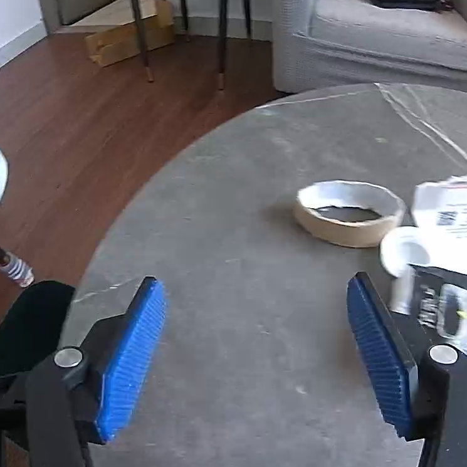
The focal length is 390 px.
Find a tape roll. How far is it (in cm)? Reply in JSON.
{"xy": [316, 197], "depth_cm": 22.0}
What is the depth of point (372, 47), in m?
0.933
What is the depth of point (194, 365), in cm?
16.0
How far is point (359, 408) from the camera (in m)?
0.142
